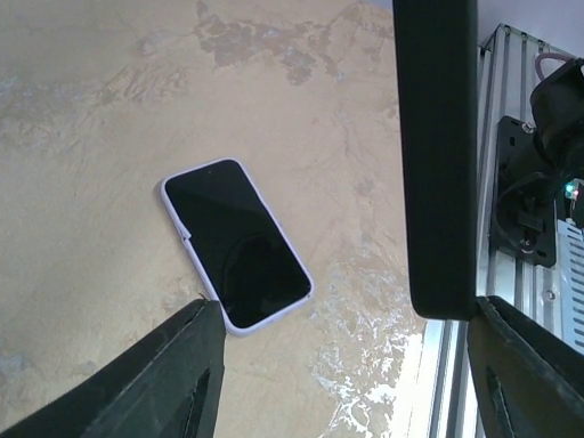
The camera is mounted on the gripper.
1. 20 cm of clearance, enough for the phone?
Yes
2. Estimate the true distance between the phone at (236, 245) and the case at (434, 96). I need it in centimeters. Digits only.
32.0
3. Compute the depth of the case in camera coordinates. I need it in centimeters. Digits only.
6.9
